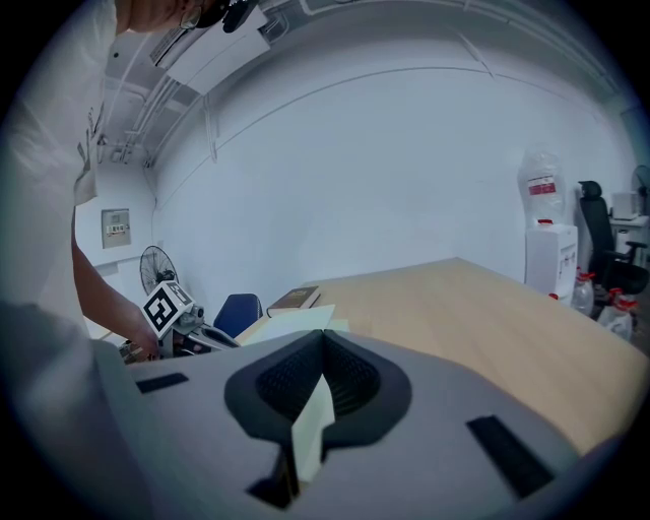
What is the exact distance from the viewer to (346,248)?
958 millimetres

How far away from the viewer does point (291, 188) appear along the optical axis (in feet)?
3.24

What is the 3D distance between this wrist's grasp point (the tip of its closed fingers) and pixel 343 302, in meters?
0.52

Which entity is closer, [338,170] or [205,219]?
[338,170]

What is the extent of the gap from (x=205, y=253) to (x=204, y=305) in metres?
0.69

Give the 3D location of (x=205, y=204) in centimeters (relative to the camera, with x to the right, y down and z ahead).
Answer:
(-119.8, -52.8, 125.3)

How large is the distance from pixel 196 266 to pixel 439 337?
211.2 centimetres

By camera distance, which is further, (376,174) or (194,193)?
(194,193)

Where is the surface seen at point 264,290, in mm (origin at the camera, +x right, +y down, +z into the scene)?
(-511, 278, 1210)

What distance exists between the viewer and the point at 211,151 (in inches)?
43.78

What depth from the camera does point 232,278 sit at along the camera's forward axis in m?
1.30

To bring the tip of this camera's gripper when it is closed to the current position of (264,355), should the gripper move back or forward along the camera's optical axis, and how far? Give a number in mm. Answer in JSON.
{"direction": "back", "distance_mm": 38}

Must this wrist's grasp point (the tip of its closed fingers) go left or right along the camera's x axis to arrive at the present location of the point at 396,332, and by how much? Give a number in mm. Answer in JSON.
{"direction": "right", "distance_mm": 184}

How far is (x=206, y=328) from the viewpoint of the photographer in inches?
9.37

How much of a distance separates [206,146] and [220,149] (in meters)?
0.29

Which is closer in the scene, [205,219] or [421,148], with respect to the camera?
[421,148]

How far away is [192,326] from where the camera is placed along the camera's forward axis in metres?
0.21

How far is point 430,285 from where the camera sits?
53.4 centimetres

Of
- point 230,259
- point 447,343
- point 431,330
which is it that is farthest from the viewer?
point 230,259

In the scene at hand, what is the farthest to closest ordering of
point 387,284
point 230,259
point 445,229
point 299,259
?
point 230,259
point 299,259
point 445,229
point 387,284

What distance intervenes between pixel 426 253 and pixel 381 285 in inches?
15.93

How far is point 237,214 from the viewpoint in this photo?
1158 millimetres

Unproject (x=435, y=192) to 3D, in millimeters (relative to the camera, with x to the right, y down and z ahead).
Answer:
(638, -381, 746)

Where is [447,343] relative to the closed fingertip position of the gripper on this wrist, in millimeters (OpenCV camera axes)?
(263, 129, 141)

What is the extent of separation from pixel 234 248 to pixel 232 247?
2.7 cm

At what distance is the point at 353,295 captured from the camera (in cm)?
66.3

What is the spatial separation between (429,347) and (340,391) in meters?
0.30
